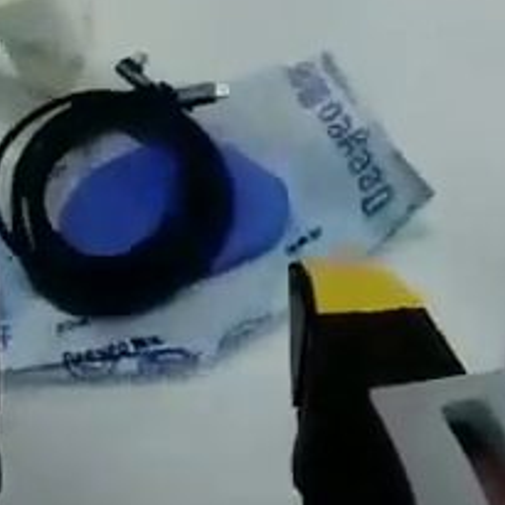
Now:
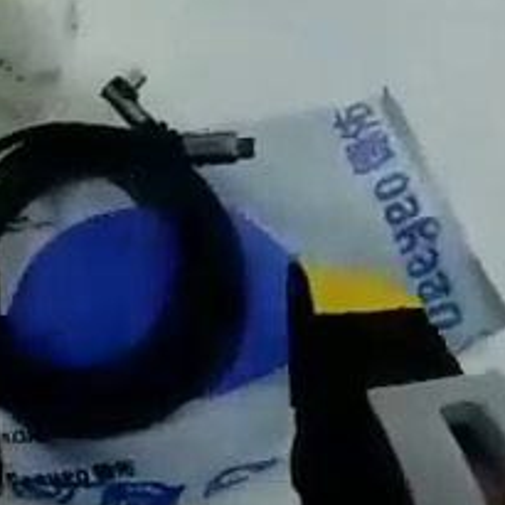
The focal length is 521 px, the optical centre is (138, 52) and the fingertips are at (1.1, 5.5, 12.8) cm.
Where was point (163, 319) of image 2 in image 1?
[173, 218]
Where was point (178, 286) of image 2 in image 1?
[181, 195]
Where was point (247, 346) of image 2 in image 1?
[237, 235]
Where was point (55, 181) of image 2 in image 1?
[82, 137]
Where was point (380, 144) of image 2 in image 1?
[321, 85]
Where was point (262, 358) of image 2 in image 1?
[251, 243]
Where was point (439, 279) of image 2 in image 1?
[374, 172]
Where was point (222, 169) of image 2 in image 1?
[205, 109]
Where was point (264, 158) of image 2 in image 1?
[235, 101]
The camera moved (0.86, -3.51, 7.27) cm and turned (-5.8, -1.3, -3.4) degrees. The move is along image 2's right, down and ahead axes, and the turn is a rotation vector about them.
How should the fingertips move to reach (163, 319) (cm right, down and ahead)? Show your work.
Match in image 1: (173, 218)
Lens distortion: too large to triangulate
Depth by eye ~ 14.9 cm
Right of the camera ~ 0.8 cm
Down from the camera ~ 8.4 cm
Offset = (right, down, depth) - fingertips = (0.8, 8.4, 14.9) - (1.1, 5.5, 12.8) = (-0.3, 2.9, 2.1) cm
Is that point where the fingertips would close? no
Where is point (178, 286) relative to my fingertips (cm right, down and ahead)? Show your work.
Match in image 1: (181, 195)
Lens distortion: too large to triangulate
Depth by eye ~ 15.5 cm
Right of the camera ~ 1.3 cm
Down from the camera ~ 7.6 cm
Offset = (right, down, depth) - fingertips = (1.3, 7.6, 15.5) - (1.1, 5.5, 12.8) = (0.2, 2.1, 2.7) cm
Is that point where the fingertips would close? no
